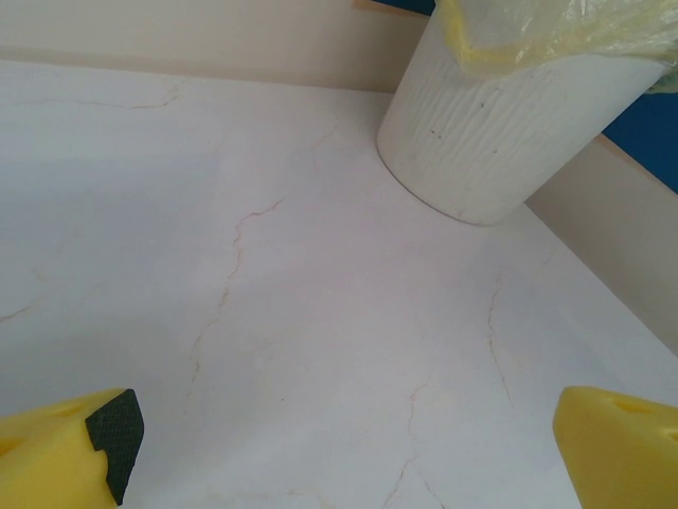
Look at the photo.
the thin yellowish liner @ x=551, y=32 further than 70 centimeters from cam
nope

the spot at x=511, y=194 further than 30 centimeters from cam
yep

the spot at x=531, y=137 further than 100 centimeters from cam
nope

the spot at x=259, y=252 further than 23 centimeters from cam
yep

